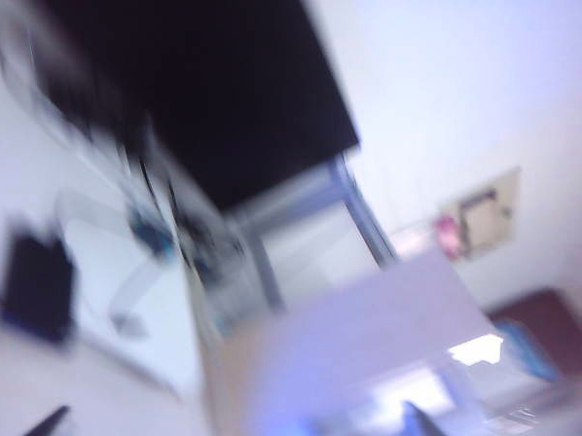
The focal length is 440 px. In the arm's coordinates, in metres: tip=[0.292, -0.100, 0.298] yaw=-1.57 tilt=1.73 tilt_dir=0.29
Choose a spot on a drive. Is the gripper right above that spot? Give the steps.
Drive: at (37, 288)
Going straight down, the gripper lands: left of the picture
Offset right in the picture ≈ -0.044 m (measured in the arm's xy plane; from this camera angle, the point appears right of the landing spot)
Offset up in the picture ≈ 0.309 m
Picture right, in the arm's axes = (cos(yaw), sin(yaw)) = (cos(-1.57), sin(-1.57)) = (0.001, -1.000)
Picture up, in the arm's axes = (-sin(yaw), cos(yaw)) = (1.000, 0.001)
Move = offset right × picture right + offset up × picture up = -0.044 × (0.001, -1.000) + 0.309 × (1.000, 0.001) = (0.309, 0.044) m
Goal = tip + move = (0.292, -0.100) + (0.309, 0.044) = (0.601, -0.056) m
Distance to move = √(0.309² + 0.044²) = 0.312 m
Lined up (within 0.02 m)? 0.312 ≥ 0.02, so no
